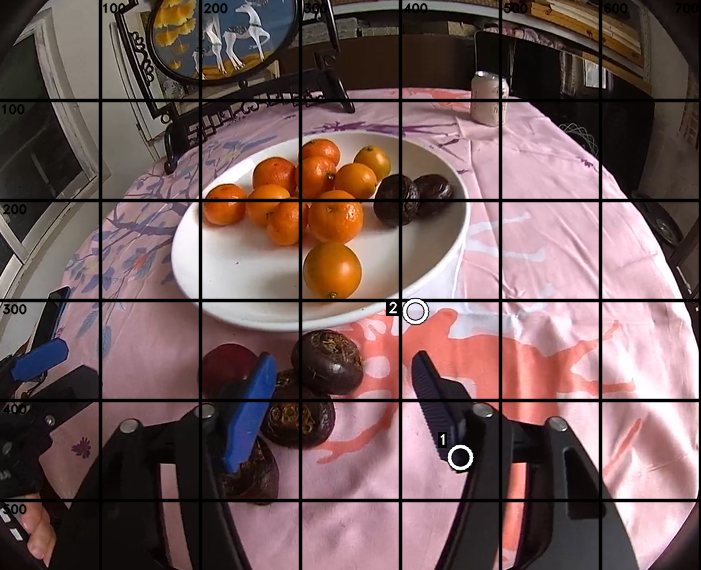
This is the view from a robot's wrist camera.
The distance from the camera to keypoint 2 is 176 mm.
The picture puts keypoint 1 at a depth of 63 mm.
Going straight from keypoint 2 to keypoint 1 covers 118 mm.
